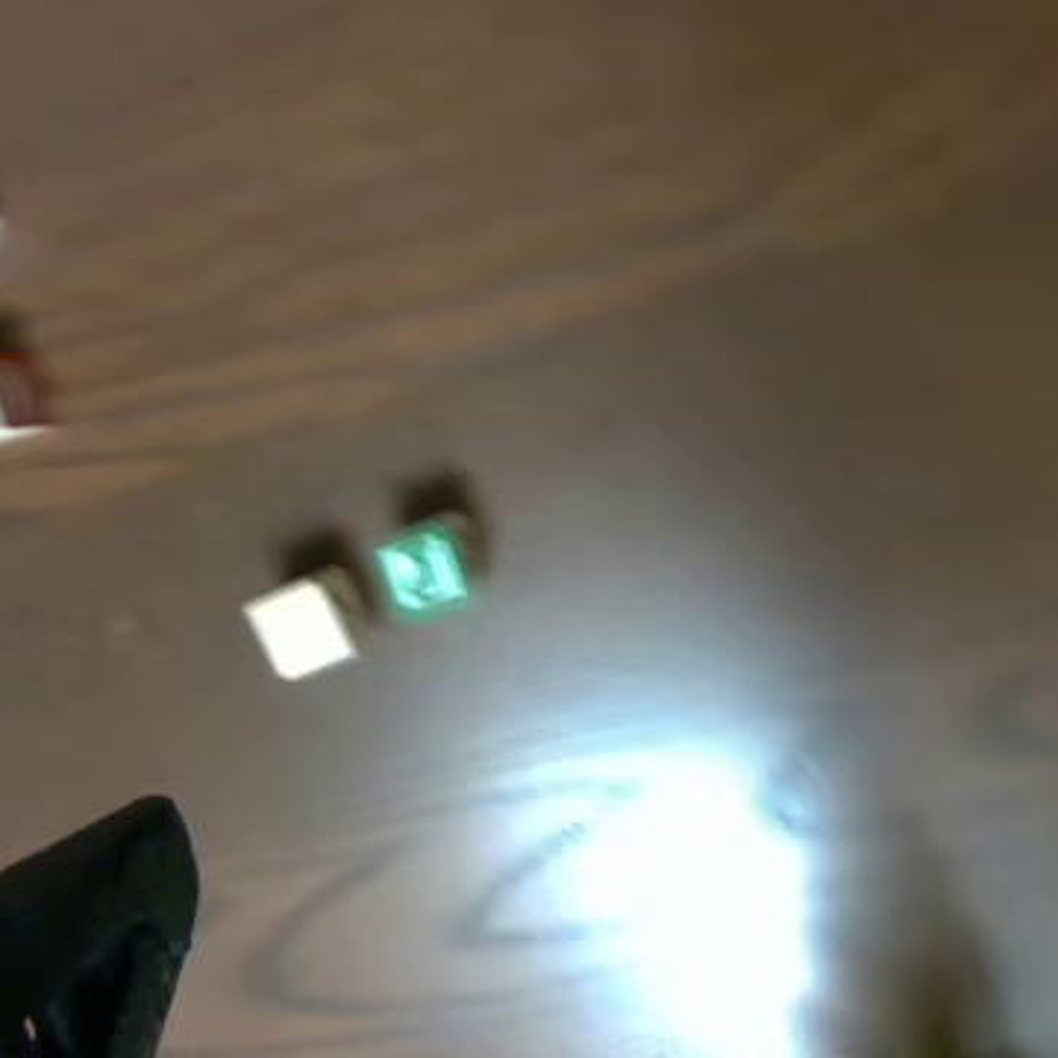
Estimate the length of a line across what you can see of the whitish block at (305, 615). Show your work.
True span ≈ 3.4 cm
Opposite edges: (293, 583), (327, 668)
Span in the image = √((327 − 293)² + (668 − 583)²) = 92 px
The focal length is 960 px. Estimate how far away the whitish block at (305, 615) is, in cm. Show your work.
Depth = focal length × true span / span in the image = 960 × 3.4 / 92 = 35.5 cm
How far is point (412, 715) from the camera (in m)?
0.39
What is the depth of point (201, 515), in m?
0.38
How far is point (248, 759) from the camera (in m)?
0.40
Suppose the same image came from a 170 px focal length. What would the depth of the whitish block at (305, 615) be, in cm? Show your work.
Depth = focal length × true span / span in the image = 170 × 3.4 / 92 = 6.3 cm
